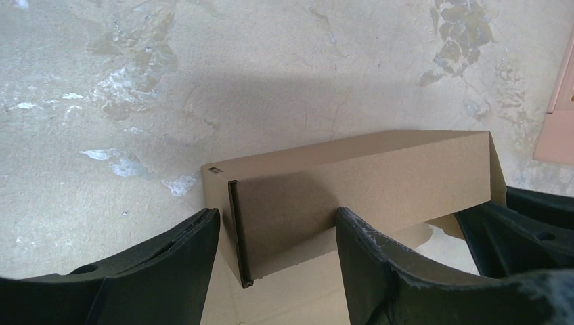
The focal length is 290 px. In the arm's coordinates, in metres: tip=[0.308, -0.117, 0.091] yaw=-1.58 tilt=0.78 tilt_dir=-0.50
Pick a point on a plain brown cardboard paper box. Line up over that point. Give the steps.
Plain brown cardboard paper box: pixel (407, 176)
Going straight down, the gripper lands at: (276, 214)
Error right in the picture ≈ 0.076 m
Error up in the picture ≈ 0.016 m
Picture right, in the arm's axes = (cos(yaw), sin(yaw)) = (cos(-1.58), sin(-1.58)) = (-0.009, -1.000)
Picture up, in the arm's axes = (-sin(yaw), cos(yaw)) = (1.000, -0.009)
Move = error right * picture right + error up * picture up = 0.076 * (-0.009, -1.000) + 0.016 * (1.000, -0.009) = (0.015, -0.076) m
New position = tip + move = (0.308, -0.117) + (0.015, -0.076) = (0.323, -0.193) m
Length of the move = sqrt(0.015^2 + (-0.076)^2) = 0.077 m
Lined up before the move (within 0.02 m)? 0.077 >= 0.02, so no
